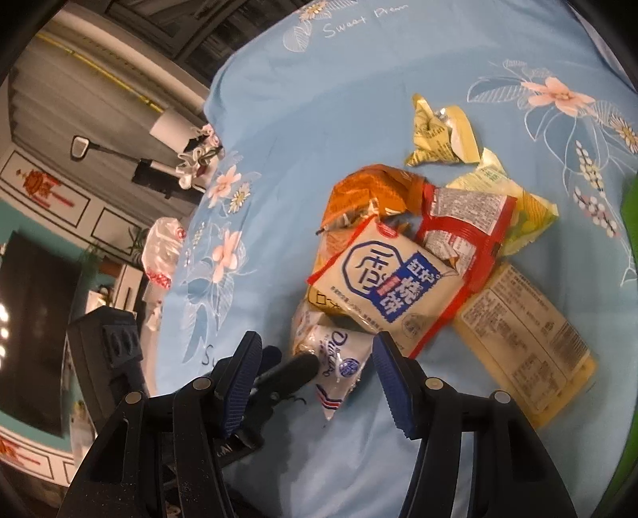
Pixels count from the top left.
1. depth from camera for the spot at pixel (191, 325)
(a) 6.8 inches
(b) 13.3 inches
(b) 13.3 inches
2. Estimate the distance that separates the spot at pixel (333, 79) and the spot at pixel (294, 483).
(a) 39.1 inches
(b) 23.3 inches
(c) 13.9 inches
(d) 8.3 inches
(b) 23.3 inches
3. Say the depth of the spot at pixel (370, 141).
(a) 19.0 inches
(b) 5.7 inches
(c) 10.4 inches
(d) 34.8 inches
(c) 10.4 inches
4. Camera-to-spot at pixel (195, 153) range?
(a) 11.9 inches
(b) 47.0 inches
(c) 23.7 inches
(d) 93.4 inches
(c) 23.7 inches
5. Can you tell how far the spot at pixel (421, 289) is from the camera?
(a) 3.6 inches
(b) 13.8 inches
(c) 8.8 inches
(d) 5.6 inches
(d) 5.6 inches
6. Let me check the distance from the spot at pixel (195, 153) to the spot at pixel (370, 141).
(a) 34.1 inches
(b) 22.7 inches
(b) 22.7 inches
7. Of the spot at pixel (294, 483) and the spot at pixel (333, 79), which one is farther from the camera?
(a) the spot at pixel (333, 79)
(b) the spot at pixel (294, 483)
(a) the spot at pixel (333, 79)
